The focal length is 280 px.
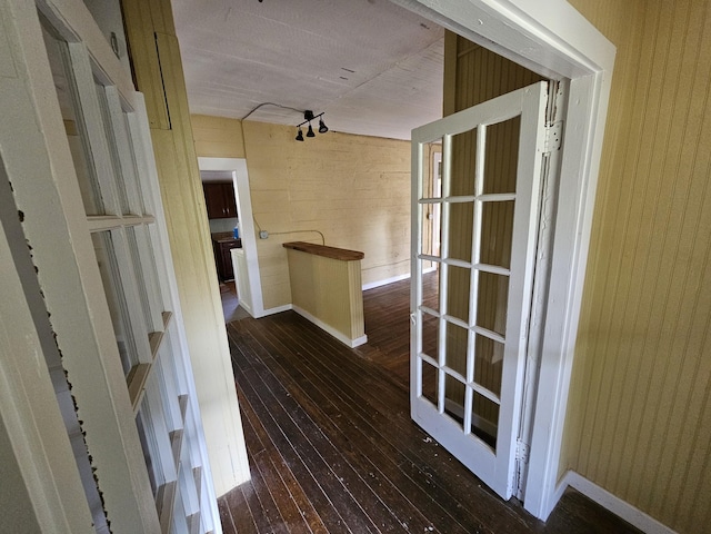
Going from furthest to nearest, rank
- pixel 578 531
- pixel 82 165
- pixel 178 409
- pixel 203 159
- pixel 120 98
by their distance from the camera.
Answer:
1. pixel 203 159
2. pixel 578 531
3. pixel 178 409
4. pixel 120 98
5. pixel 82 165

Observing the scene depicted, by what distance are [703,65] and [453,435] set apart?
75.2 inches

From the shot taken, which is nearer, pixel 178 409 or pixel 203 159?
pixel 178 409

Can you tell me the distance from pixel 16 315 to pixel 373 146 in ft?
15.8

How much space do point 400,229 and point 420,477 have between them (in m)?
4.25

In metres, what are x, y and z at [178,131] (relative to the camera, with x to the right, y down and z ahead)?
(-0.72, -0.55, 1.15)

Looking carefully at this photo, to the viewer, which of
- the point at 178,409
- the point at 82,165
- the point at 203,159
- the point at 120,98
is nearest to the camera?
the point at 82,165

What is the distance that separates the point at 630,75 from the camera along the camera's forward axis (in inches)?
42.8

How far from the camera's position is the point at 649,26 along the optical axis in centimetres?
103

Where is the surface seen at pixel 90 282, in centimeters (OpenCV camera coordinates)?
(-42, 2, 45)

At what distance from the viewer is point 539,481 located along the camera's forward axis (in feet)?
4.35

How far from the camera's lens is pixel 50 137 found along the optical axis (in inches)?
15.1

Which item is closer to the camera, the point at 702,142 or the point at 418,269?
the point at 702,142

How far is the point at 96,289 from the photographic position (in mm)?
460

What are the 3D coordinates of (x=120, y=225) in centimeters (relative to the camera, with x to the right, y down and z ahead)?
(-55, -10, 66)

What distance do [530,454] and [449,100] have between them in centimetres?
192

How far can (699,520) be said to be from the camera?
115 cm

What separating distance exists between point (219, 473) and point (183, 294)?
1027mm

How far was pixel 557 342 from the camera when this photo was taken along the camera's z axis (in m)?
1.17

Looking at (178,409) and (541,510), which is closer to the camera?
(178,409)

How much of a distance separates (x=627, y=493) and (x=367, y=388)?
1569 mm

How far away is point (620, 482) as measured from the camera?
135 cm

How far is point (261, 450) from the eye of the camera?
184 centimetres
